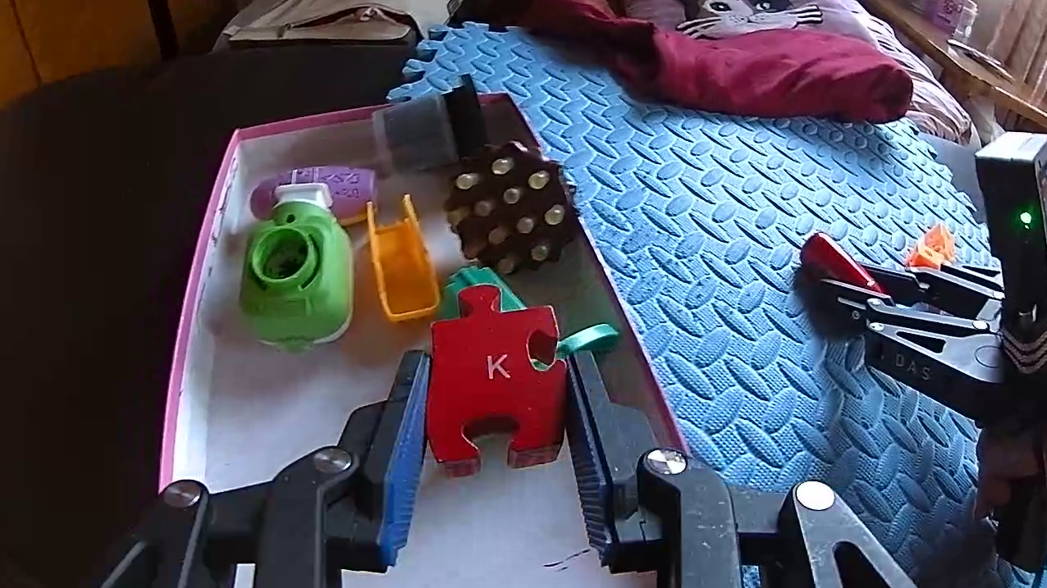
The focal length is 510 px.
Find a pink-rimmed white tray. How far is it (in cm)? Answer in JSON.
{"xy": [472, 561], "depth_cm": 15.5}
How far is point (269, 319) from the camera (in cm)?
19.4
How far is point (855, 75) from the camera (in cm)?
36.6
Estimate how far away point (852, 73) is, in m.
0.37
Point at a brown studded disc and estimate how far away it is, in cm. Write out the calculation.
Location: (509, 207)
Edges: (483, 148), (539, 267)
Span in the image = sqrt((539 - 483)**2 + (267 - 148)**2) = 132 px
Physical span ~ 6.1 cm
Distance = focal length * physical span / span in the image = 510 * 6.1 / 132 = 23.6 cm
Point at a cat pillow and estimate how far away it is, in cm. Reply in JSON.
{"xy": [738, 4], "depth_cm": 70.3}
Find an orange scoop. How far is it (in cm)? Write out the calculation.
Location: (403, 271)
Edges: (370, 265), (430, 254)
Span in the image = sqrt((430 - 370)**2 + (265 - 254)**2) = 61 px
Physical span ~ 2.8 cm
Distance = focal length * physical span / span in the image = 510 * 2.8 / 61 = 23.4 cm
